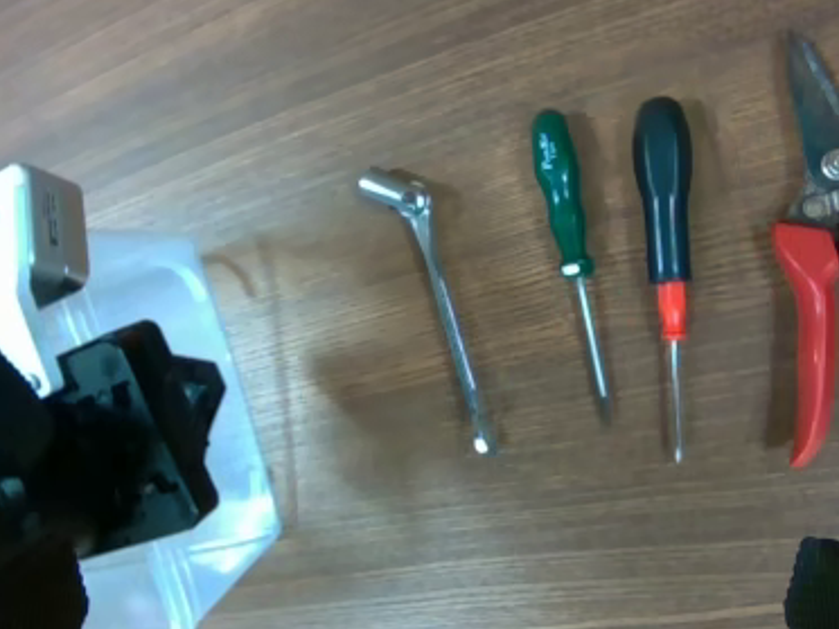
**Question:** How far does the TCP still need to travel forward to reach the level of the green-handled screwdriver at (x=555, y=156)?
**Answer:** 0.236 metres

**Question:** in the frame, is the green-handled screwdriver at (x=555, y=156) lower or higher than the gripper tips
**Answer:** Higher

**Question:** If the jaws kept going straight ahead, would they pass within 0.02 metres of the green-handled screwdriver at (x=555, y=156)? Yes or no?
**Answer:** No

